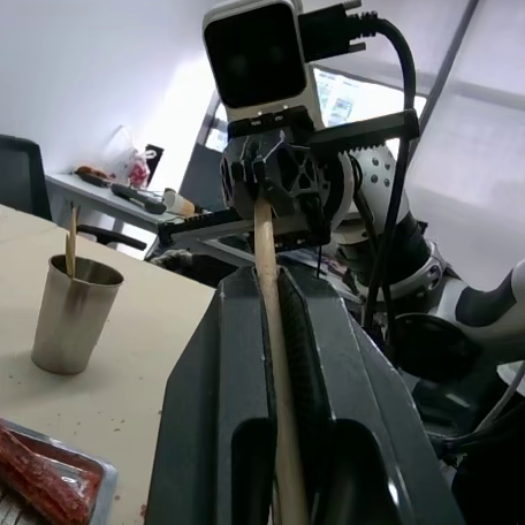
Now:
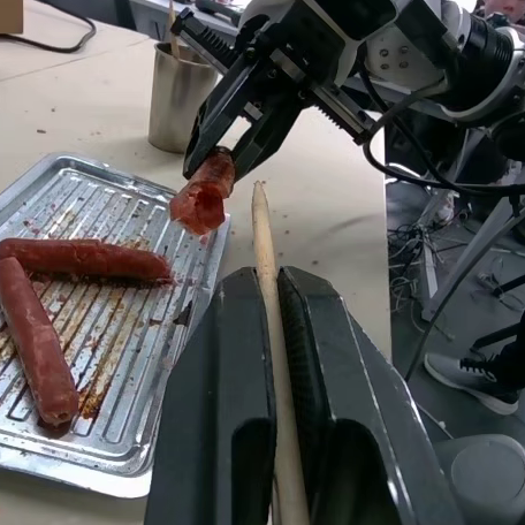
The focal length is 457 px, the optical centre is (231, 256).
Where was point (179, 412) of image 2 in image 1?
on the gripper
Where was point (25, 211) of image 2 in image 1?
out of view
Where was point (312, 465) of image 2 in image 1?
on the gripper
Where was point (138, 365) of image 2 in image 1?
out of view
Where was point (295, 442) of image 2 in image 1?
on the gripper
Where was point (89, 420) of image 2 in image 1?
out of view
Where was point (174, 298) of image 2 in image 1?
out of view
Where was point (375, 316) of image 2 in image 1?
out of view
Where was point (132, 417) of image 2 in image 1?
out of view
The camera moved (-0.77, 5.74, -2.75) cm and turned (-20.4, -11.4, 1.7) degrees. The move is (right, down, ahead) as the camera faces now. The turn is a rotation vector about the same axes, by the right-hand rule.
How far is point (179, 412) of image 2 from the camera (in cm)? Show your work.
Same point in image 1: it moves with the camera, so can't triangulate
Depth ≈ 6.3 cm
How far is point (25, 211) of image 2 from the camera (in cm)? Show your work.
Same point in image 1: out of view, so can't triangulate
Depth ≈ 28.5 cm
